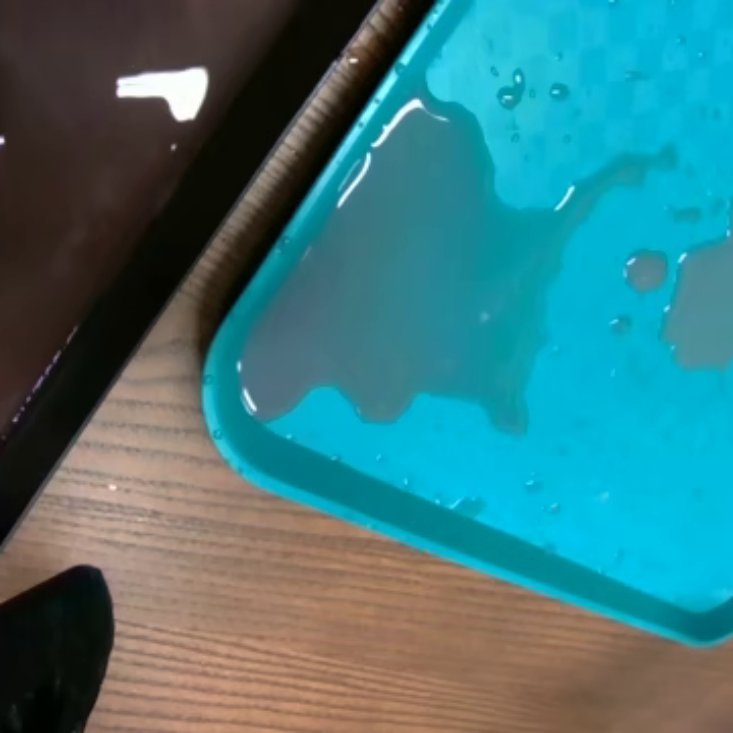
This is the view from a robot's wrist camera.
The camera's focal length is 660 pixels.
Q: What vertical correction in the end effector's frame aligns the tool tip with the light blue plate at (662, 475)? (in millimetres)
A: It's 133 mm down.
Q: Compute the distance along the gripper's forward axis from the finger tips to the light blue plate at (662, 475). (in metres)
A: Approximately 0.219 m.
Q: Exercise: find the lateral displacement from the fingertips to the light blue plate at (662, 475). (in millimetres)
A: 123 mm to the right, more or less.
